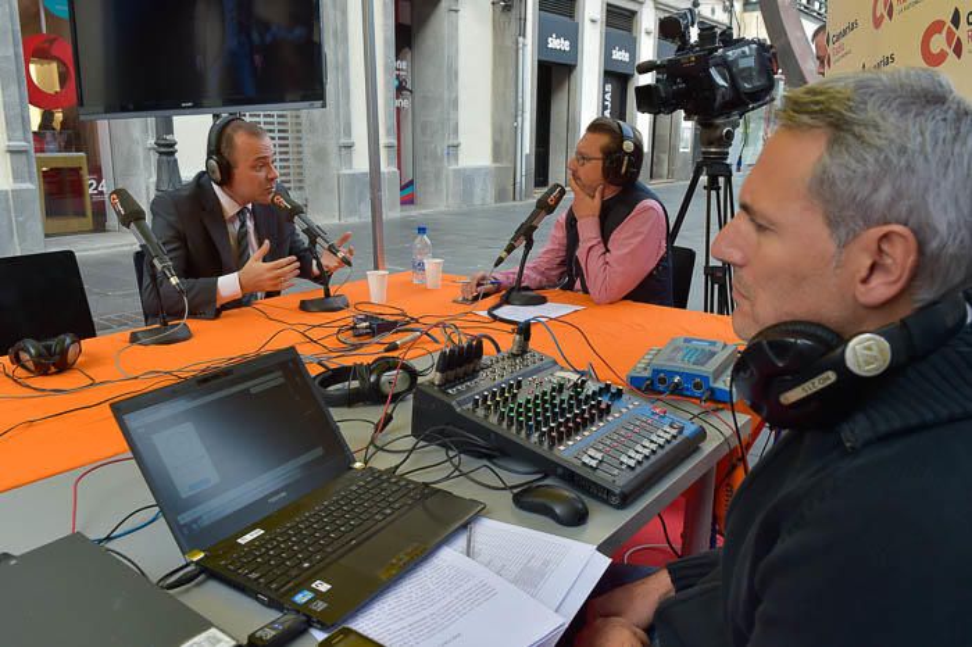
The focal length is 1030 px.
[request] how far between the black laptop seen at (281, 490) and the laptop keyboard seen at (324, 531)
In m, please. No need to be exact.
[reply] Somewhere around 0.1 m.
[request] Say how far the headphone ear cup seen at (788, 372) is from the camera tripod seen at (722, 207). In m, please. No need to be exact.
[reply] Somewhere around 2.3 m.
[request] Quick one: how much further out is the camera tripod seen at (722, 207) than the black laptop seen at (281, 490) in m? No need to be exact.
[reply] About 2.0 m.
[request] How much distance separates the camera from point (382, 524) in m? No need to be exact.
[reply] That's 1.2 m.
